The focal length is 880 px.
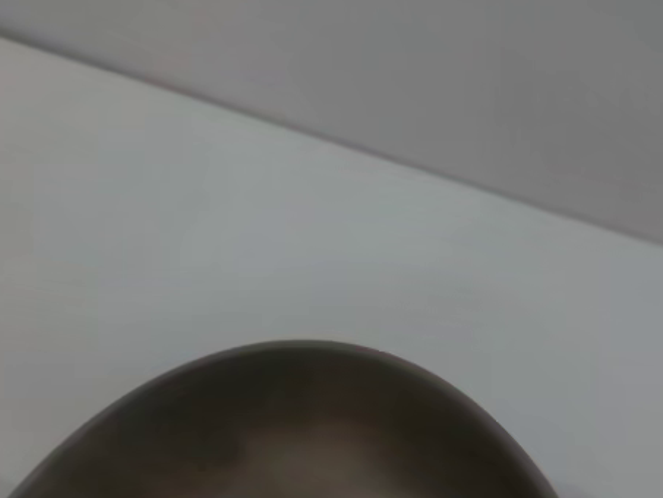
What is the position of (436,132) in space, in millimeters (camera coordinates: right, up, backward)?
(56, 62, -470)

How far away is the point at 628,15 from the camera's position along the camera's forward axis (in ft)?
1.178

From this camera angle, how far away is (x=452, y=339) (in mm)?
405

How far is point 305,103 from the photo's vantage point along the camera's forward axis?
514 millimetres

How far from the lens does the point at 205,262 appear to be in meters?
0.457

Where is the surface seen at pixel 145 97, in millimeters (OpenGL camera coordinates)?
(-117, 96, -568)

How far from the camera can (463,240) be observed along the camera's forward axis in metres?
0.451

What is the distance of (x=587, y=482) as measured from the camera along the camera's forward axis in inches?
13.66

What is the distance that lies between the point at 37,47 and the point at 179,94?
12.6 centimetres

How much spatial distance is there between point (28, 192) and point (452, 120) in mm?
240

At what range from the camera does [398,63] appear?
0.450 meters

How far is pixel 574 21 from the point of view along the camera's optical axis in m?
0.376

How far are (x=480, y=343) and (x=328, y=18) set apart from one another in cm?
18.2

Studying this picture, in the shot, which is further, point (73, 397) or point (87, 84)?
point (87, 84)

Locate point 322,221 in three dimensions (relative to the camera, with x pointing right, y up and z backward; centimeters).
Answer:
(-0.5, 1.4, -47.0)

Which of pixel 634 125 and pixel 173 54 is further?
pixel 173 54

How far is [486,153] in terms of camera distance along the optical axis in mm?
461

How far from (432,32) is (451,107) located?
4.4cm

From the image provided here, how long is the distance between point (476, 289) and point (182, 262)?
0.150m

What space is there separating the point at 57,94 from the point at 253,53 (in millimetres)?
147
